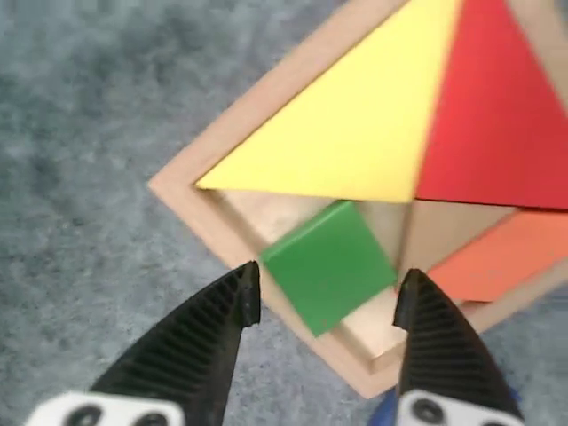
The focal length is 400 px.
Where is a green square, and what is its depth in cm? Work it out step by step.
Location: (328, 261)
Edge pixels: (286, 297), (374, 236)
Size in the image = √((374 − 286)² + (297 − 236)²) = 107 px
Actual size ≈ 3.7 cm
Depth = focal length × actual size ÷ size in the image = 400 × 3.7 ÷ 107 = 13.8 cm
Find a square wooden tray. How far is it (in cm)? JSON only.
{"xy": [258, 93], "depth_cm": 11.9}
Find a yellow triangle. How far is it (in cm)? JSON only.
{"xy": [355, 133], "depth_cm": 12.3}
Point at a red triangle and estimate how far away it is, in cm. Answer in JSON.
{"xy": [497, 124], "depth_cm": 12.2}
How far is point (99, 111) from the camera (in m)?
0.131
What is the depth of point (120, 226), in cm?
14.6
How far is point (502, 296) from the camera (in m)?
0.146
